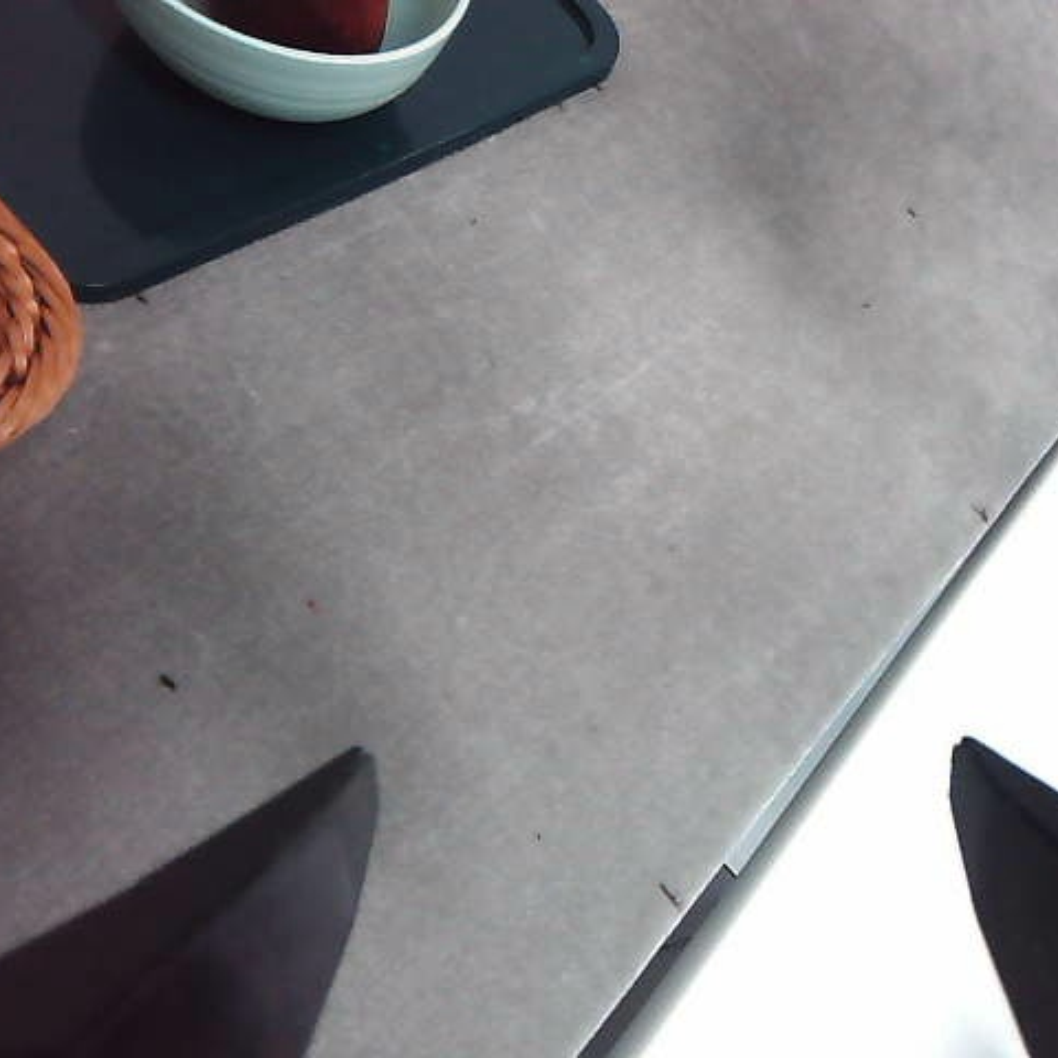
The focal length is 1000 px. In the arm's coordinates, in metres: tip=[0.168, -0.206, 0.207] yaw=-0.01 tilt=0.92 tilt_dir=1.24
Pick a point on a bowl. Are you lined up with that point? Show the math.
Bowl: pixel (265, 78)
Going straight down, the gripper lands at: (414, 941)
Gap right in the picture ≈ -0.083 m
Gap up in the picture ≈ 0.239 m
Picture right, in the arm's axes = (cos(yaw), sin(yaw)) = (cos(-0.01), sin(-0.01)) = (1.000, -0.010)
Picture up, in the arm's axes = (-sin(yaw), cos(yaw)) = (0.010, 1.000)
Move = gap right × picture right + gap up × picture up = -0.083 × (1.000, -0.010) + 0.239 × (0.010, 1.000) = (-0.081, 0.240) m
Goal = tip + move = (0.168, -0.206) + (-0.081, 0.240) = (0.087, 0.034) m
Length of the move = √((-0.081)² + 0.240²) = 0.253 m
Lined up (within 0.02 m)? 0.253 ≥ 0.02, so no
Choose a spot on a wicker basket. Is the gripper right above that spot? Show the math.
Wicker basket: pixel (12, 309)
Going straight down, the gripper lands at: (414, 941)
Gap right in the picture ≈ -0.119 m
Gap up in the picture ≈ 0.125 m
Picture right, in the arm's axes = (cos(yaw), sin(yaw)) = (cos(-0.01), sin(-0.01)) = (1.000, -0.010)
Picture up, in the arm's axes = (-sin(yaw), cos(yaw)) = (0.010, 1.000)
Move = gap right × picture right + gap up × picture up = -0.119 × (1.000, -0.010) + 0.125 × (0.010, 1.000) = (-0.118, 0.126) m
Goal = tip + move = (0.168, -0.206) + (-0.118, 0.126) = (0.050, -0.080) m
Length of the move = √((-0.118)² + 0.126²) = 0.173 m
Lined up (within 0.02 m)? 0.173 ≥ 0.02, so no
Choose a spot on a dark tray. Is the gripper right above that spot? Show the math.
Dark tray: pixel (137, 177)
Going straight down, the gripper lands at: (414, 941)
Gap right in the picture ≈ -0.116 m
Gap up in the picture ≈ 0.219 m
Picture right, in the arm's axes = (cos(yaw), sin(yaw)) = (cos(-0.01), sin(-0.01)) = (1.000, -0.010)
Picture up, in the arm's axes = (-sin(yaw), cos(yaw)) = (0.010, 1.000)
Move = gap right × picture right + gap up × picture up = -0.116 × (1.000, -0.010) + 0.219 × (0.010, 1.000) = (-0.114, 0.220) m
Goal = tip + move = (0.168, -0.206) + (-0.114, 0.220) = (0.054, 0.014) m
Length of the move = √((-0.114)² + 0.220²) = 0.248 m
Lined up (within 0.02 m)? 0.248 ≥ 0.02, so no
